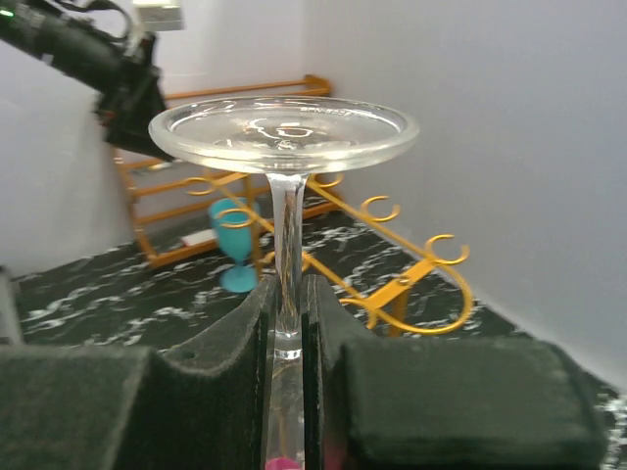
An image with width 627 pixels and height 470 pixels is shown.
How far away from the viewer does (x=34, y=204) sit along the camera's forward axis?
753mm

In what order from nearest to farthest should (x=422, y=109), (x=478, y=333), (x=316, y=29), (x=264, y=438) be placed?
1. (x=264, y=438)
2. (x=478, y=333)
3. (x=422, y=109)
4. (x=316, y=29)

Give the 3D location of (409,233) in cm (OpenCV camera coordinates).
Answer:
(21.7, -1.2, 87.3)

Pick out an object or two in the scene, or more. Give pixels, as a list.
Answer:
- wine glass (282, 132)

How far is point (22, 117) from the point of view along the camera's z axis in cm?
67.4

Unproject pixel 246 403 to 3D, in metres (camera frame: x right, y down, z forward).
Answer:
(-0.012, 0.028, 0.065)

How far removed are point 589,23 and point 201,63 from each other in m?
0.683

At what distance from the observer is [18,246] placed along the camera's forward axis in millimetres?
771

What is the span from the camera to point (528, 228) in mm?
658

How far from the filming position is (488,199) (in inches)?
27.55

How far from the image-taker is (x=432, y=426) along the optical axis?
30 millimetres

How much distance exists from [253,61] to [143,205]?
16.32 inches

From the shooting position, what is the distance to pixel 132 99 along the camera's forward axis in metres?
0.414

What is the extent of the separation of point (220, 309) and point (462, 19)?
2.137ft

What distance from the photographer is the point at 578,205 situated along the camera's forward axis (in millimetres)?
587

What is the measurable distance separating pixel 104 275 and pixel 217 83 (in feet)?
1.557

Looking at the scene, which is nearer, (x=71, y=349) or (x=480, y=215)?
(x=71, y=349)

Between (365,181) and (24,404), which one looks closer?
(24,404)
